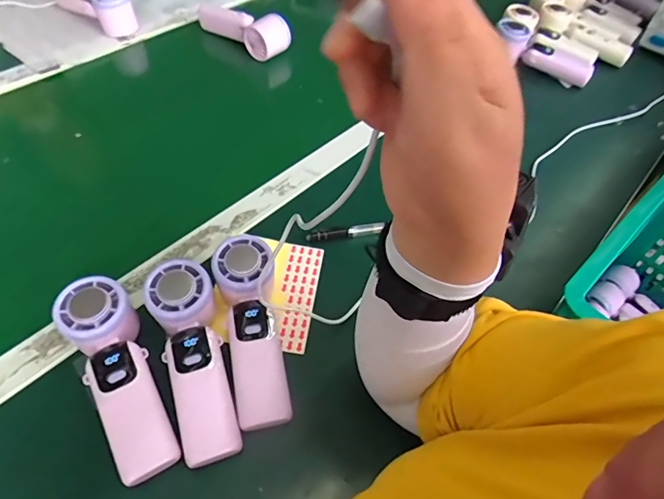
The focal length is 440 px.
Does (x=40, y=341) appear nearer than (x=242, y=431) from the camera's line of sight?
No

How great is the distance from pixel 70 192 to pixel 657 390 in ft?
2.68

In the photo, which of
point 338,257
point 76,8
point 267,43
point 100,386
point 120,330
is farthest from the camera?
point 76,8

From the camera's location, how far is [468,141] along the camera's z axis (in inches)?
5.86

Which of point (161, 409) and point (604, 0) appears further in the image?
point (604, 0)

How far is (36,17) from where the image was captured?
750mm

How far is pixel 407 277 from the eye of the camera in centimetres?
23.3

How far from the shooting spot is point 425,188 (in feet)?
0.54

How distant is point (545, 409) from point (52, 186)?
0.79 metres

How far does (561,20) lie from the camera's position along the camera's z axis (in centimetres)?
73.2

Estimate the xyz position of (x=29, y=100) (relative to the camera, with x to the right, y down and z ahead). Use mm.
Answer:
(-470, -231, 688)

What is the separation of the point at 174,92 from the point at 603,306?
770 mm

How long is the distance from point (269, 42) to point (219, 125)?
15.0 centimetres

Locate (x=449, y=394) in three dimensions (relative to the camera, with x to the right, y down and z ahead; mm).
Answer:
(77, 94, 288)

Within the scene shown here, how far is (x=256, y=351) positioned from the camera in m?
0.37

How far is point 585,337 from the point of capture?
239mm

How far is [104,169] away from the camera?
2.447 feet

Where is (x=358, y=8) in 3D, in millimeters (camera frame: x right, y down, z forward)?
(8, -75, 138)

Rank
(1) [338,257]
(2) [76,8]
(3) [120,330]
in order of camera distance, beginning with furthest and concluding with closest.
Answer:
(2) [76,8]
(1) [338,257]
(3) [120,330]

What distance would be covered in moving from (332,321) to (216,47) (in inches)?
22.87

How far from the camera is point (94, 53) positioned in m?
0.70

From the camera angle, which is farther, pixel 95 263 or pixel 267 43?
pixel 95 263

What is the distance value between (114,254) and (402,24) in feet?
2.53
